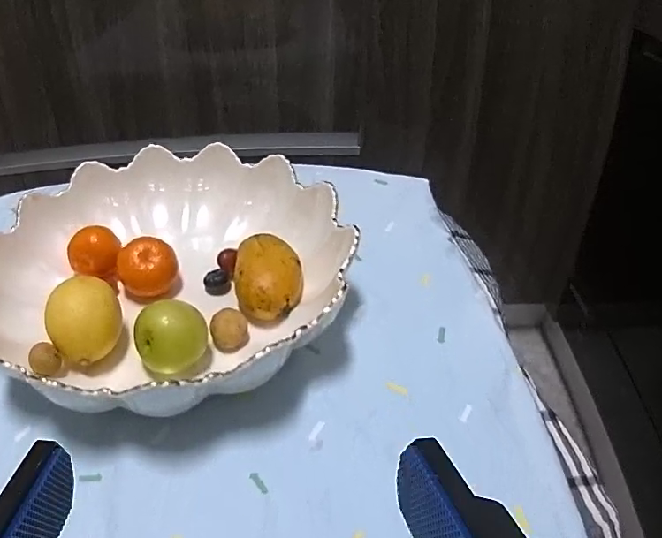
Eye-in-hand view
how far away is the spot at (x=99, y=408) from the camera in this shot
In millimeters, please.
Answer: around 286 mm
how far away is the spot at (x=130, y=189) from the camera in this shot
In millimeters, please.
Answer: around 453 mm
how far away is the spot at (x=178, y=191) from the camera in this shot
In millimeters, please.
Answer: around 461 mm
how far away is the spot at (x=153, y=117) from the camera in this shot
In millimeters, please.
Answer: around 721 mm
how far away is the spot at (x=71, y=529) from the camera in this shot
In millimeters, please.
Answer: around 252 mm
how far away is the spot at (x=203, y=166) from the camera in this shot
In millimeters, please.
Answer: around 465 mm
